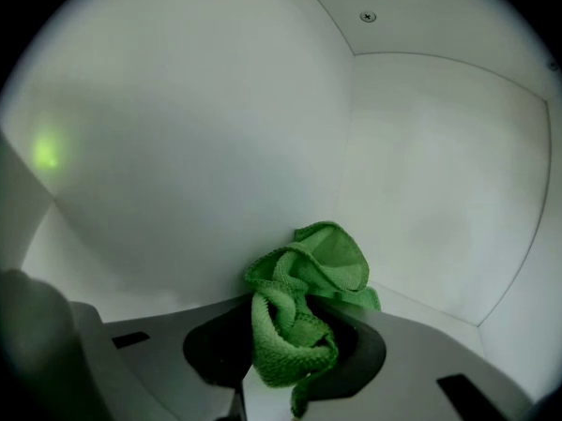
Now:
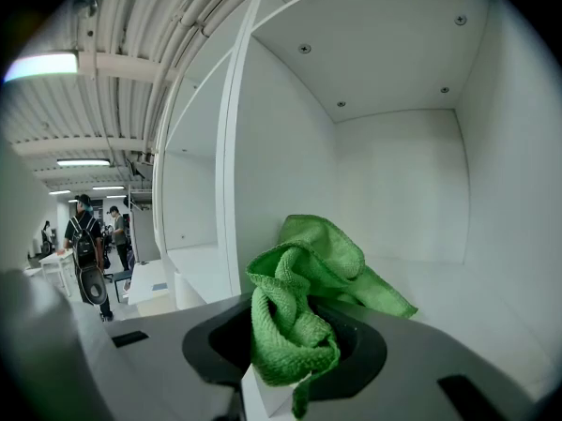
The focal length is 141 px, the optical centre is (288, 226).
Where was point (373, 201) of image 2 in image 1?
[396, 198]
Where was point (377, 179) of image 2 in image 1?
[413, 163]
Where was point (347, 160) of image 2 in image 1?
[366, 116]
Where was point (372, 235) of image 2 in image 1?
[376, 251]
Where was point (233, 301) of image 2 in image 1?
on the gripper
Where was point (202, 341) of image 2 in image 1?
on the gripper
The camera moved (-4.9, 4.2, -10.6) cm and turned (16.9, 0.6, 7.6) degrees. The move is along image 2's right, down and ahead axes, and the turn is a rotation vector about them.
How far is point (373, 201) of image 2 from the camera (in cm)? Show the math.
Same point in image 1: (396, 198)
Lens distortion: too large to triangulate
Depth by eye: about 24.1 cm
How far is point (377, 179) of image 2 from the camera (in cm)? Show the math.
Same point in image 1: (413, 163)
Lens distortion: too large to triangulate
Depth by eye: about 23.2 cm
